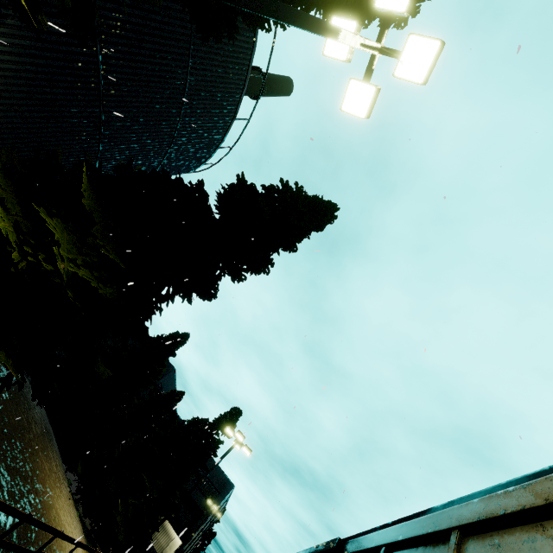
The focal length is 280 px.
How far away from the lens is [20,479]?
10.4 m

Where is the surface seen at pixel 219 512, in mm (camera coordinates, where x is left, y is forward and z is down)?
(7338, 35312, 30181)

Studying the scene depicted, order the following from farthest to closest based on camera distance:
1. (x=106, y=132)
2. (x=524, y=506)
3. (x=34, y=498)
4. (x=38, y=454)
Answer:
(x=38, y=454), (x=34, y=498), (x=106, y=132), (x=524, y=506)

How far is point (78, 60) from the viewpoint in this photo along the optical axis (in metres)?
7.88

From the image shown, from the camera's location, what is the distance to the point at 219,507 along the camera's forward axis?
1941 inches

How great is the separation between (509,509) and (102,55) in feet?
40.5

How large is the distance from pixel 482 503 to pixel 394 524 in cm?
155

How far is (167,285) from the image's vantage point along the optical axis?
35.2 ft

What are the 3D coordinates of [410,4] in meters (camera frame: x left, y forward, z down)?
(-2.48, 5.10, -5.01)

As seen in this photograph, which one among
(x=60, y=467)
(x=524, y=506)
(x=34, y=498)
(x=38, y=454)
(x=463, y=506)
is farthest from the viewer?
(x=60, y=467)

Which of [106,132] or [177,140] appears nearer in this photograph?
[106,132]

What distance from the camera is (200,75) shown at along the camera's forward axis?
35.1 feet

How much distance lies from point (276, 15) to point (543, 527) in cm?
550

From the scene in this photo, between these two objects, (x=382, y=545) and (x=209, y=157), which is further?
(x=209, y=157)

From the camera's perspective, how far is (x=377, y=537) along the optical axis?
11.5 ft

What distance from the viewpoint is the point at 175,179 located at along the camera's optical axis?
8695 millimetres

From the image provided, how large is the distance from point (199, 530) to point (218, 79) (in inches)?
2340

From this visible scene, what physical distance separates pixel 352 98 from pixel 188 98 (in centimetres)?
779

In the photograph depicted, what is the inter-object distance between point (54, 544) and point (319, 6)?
2233cm

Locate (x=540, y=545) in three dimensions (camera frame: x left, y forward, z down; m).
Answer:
(-1.64, 1.71, 1.67)

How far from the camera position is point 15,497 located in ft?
30.8

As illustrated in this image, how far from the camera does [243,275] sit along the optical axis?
1080 centimetres
